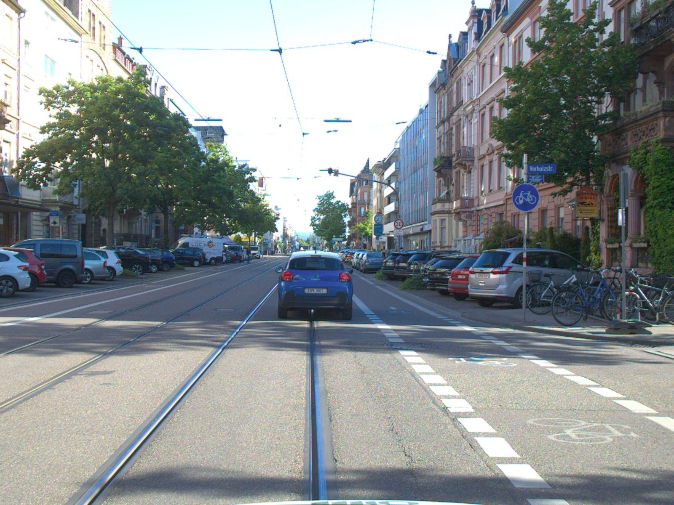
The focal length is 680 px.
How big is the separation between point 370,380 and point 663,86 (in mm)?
20946

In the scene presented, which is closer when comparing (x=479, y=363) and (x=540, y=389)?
(x=540, y=389)

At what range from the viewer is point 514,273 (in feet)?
61.1

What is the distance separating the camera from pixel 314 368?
29.7 ft

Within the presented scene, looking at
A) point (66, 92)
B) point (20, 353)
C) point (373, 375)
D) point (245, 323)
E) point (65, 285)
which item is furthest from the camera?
point (66, 92)

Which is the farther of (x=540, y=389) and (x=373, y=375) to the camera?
(x=373, y=375)

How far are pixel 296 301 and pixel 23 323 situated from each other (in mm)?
5657

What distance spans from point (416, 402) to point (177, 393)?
8.36 ft

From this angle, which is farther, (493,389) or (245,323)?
(245,323)

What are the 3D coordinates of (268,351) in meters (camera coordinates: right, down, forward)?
(-1.05, 1.45, 10.48)

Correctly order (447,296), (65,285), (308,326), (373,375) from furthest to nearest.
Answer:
(65,285) → (447,296) → (308,326) → (373,375)

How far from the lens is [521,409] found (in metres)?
6.77

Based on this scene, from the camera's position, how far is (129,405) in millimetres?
6719

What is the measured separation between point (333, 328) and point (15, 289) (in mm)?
12395

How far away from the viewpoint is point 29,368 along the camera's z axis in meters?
8.68

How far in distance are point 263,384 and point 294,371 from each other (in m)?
0.96

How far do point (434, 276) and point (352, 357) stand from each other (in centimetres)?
1521

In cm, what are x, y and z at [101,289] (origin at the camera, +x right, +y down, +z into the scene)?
(-932, 140, 2686)

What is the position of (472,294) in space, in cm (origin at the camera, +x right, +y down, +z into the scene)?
(390, 116, 1975)

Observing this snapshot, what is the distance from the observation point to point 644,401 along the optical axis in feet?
23.7

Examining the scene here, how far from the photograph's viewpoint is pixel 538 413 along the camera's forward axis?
6617mm

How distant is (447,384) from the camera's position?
7.94m

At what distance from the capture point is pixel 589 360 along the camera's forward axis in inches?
394
